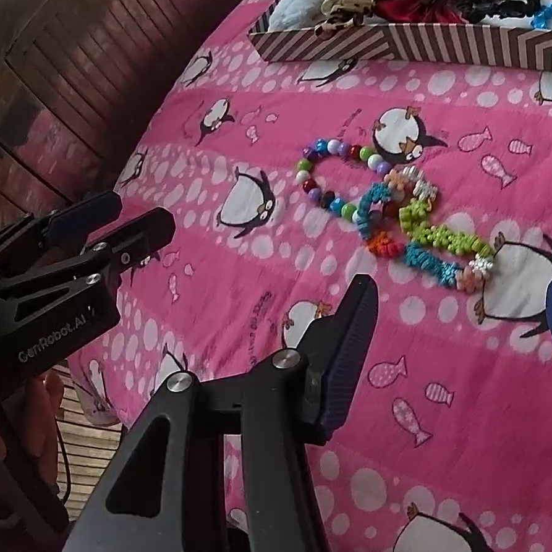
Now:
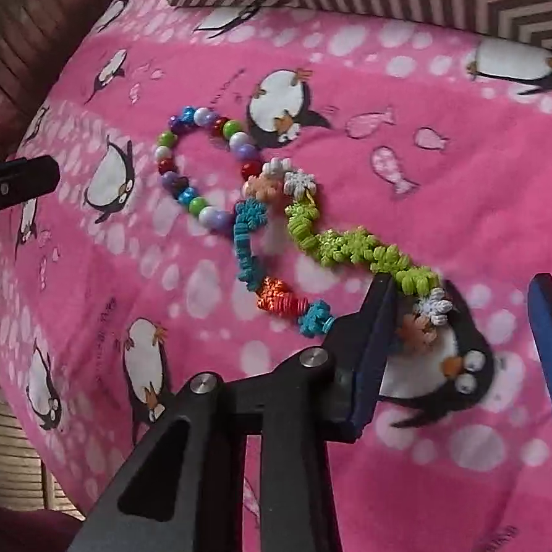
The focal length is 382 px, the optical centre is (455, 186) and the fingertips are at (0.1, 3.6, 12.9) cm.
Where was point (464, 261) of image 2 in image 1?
out of view
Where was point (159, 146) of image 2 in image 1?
[298, 171]
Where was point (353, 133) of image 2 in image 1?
[464, 148]
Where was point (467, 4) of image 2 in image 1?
[528, 51]
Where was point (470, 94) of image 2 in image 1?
[540, 114]
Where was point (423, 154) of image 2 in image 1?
[516, 157]
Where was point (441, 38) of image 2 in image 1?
[511, 76]
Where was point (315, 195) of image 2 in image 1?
[437, 194]
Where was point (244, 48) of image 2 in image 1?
[353, 93]
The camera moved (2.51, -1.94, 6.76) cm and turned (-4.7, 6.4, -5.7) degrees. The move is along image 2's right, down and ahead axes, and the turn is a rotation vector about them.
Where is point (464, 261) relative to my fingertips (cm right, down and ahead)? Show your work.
Match in image 1: out of view, so can't triangulate
Depth by eye: about 12.8 cm
Right of the camera = (x - centre x) * depth / focal length = (464 - 455) * 12.8 / 382 = 0.3 cm
Down from the camera = (y - centre y) * depth / focal length = (261 - 186) * 12.8 / 382 = 2.5 cm
Offset = (right, down, depth) - fingertips = (0.3, 2.5, 12.8) - (0.1, 3.6, 12.9) = (0.2, -1.1, -0.1) cm
Between the fingers? maybe
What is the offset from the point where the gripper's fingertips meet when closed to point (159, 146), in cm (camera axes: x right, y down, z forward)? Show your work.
Match in image 1: (298, 171)
Lens distortion: too large to triangulate
Depth by eye: about 14.7 cm
Right of the camera: about -14.7 cm
Down from the camera: about -2.0 cm
Offset = (right, down, depth) - fingertips = (-14.7, -2.0, 14.7) - (0.1, 3.6, 12.9) = (-14.8, -5.6, 1.8) cm
Between the fingers? no
